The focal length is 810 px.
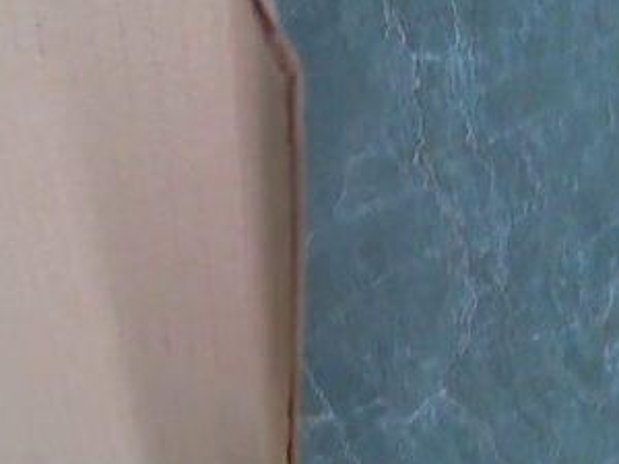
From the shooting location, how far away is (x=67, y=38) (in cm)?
19.1

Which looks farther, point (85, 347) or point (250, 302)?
point (250, 302)

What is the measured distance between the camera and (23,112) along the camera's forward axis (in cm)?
19.0

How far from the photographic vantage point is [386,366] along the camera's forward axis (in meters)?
0.263

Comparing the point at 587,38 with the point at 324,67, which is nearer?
the point at 324,67

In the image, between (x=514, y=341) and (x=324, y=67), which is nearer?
(x=324, y=67)

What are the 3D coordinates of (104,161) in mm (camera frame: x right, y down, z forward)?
(-52, -18, 202)

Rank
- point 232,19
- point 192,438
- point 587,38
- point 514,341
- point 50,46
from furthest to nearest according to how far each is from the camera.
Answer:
point 514,341 > point 587,38 > point 192,438 > point 232,19 > point 50,46

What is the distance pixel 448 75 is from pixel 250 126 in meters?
0.063

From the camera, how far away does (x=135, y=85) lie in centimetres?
20.1

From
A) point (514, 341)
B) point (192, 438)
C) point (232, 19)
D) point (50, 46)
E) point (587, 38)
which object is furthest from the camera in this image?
point (514, 341)

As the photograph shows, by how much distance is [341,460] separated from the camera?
0.875 feet

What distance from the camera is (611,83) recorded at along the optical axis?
0.271 m

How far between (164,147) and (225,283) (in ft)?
0.142

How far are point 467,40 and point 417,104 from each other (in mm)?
24

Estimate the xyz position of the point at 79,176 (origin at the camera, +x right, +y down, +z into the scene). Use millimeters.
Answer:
(-57, -14, 200)

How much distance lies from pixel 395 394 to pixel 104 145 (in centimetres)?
12.9

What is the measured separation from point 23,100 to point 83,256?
0.137 ft

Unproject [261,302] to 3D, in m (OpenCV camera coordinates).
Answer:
(-0.014, 0.021, 0.236)

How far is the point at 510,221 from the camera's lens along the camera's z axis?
0.269m

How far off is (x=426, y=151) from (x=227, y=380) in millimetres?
90

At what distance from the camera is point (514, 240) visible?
0.272 m

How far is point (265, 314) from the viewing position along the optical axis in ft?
0.779
